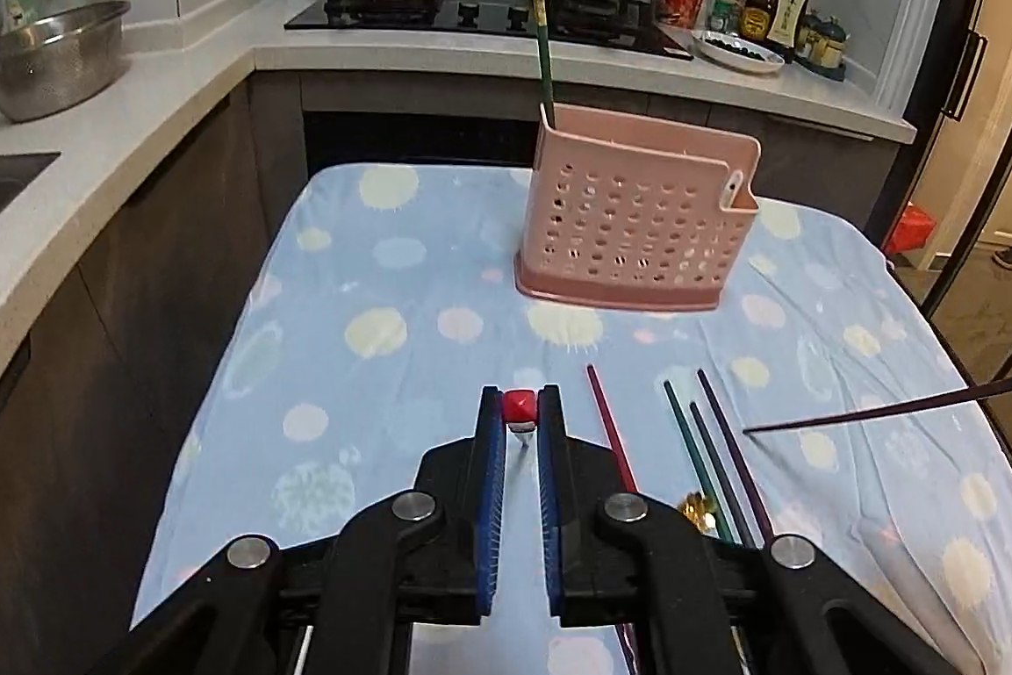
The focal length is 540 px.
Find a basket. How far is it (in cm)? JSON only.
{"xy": [642, 208], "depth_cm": 39.4}
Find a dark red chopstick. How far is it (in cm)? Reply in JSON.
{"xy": [745, 477], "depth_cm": 32.3}
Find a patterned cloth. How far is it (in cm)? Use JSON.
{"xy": [384, 306], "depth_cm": 41.1}
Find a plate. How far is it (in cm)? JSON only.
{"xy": [726, 49], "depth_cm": 100.4}
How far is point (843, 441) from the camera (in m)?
0.354
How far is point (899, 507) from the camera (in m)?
0.304
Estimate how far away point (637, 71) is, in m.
0.848
